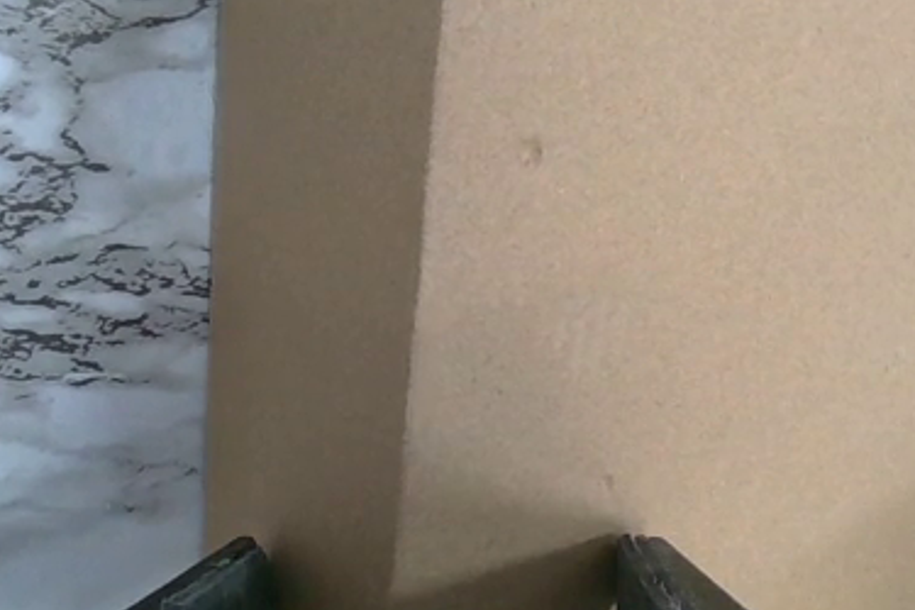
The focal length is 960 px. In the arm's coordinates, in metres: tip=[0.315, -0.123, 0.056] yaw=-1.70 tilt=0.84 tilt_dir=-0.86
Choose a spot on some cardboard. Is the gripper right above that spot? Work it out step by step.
Cardboard: at (657, 189)
Going straight down, the gripper lands at: (443, 558)
Offset right in the image ≈ 0.018 m
Offset up in the image ≈ 0.056 m
Image right, in the arm's axes = (cos(yaw), sin(yaw)) = (cos(-1.70), sin(-1.70)) = (-0.129, -0.992)
Image up, in the arm's axes = (-sin(yaw), cos(yaw)) = (0.992, -0.129)
Move = offset right × image right + offset up × image up = 0.018 × (-0.129, -0.992) + 0.056 × (0.992, -0.129) = (0.053, -0.025) m
Target = tip + move = (0.315, -0.123) + (0.053, -0.025) = (0.368, -0.148) m
Length of the move = √(0.053² + (-0.025)²) = 0.059 m
Lined up (within 0.02 m)? 0.059 ≥ 0.02, so no
